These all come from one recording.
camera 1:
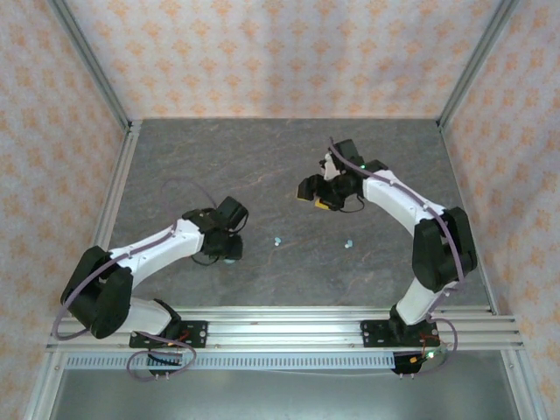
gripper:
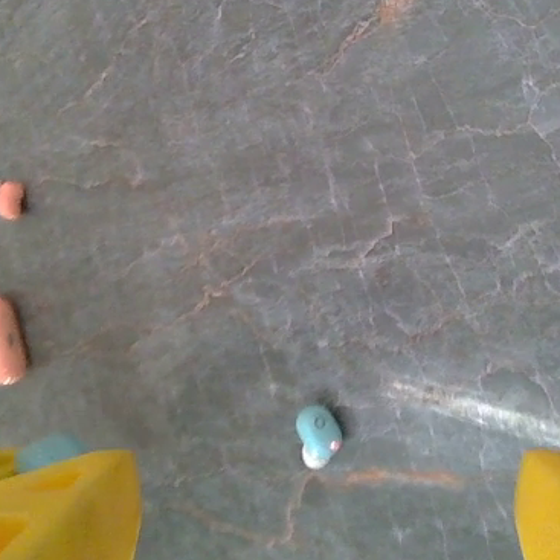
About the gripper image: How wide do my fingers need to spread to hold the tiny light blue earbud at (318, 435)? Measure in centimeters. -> 1.7 centimetres
